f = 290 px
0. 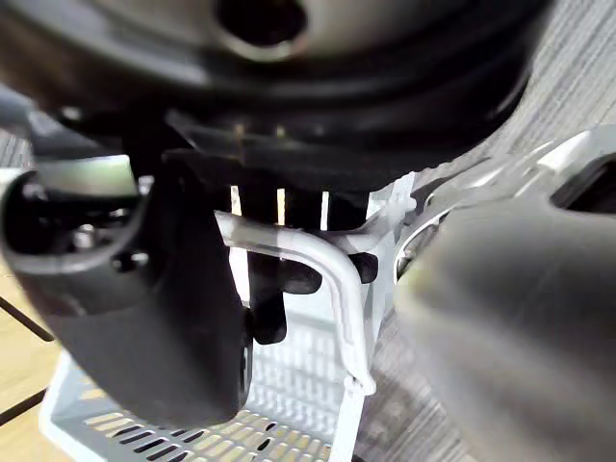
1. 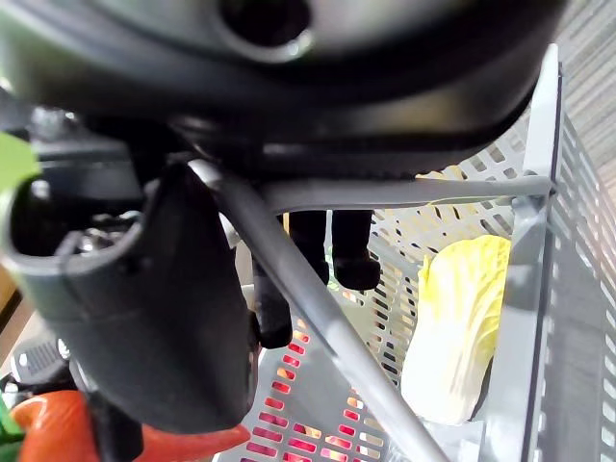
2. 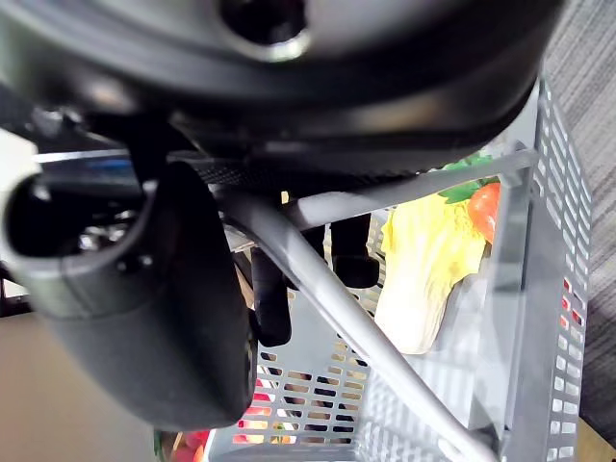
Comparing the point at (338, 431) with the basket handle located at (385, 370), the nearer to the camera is the basket handle located at (385, 370).
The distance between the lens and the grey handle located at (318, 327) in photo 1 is 6.5 cm.
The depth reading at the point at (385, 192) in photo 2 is 8.1 cm.
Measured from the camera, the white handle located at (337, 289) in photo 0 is 8.7 cm away.
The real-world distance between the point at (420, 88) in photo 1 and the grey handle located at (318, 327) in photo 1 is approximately 5.1 cm.
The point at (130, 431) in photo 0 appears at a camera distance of 27.4 cm.
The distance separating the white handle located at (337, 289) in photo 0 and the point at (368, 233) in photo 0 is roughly 2.5 cm.
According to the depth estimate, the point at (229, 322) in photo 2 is 6.5 cm from the camera.
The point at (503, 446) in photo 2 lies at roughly 12.5 cm from the camera.
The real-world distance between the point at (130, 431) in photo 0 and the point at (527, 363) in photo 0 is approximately 33.3 cm.
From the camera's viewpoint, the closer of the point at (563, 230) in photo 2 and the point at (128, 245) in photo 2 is the point at (128, 245) in photo 2.
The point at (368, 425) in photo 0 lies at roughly 59.0 cm from the camera.
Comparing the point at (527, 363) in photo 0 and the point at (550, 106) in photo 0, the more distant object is the point at (550, 106) in photo 0.
